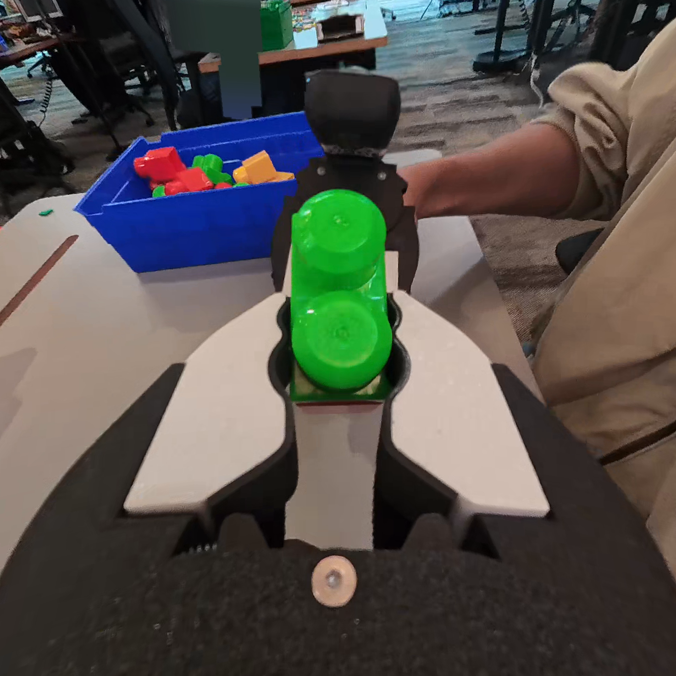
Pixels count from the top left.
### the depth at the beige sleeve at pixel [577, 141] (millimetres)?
350 millimetres

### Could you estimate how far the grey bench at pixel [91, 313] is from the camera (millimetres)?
444 millimetres

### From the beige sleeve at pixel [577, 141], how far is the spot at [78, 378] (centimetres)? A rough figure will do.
55 centimetres

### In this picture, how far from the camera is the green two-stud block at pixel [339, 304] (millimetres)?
97 millimetres

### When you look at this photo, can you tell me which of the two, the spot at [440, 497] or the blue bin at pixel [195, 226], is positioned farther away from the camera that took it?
The blue bin at pixel [195, 226]

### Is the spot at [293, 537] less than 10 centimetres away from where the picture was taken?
No

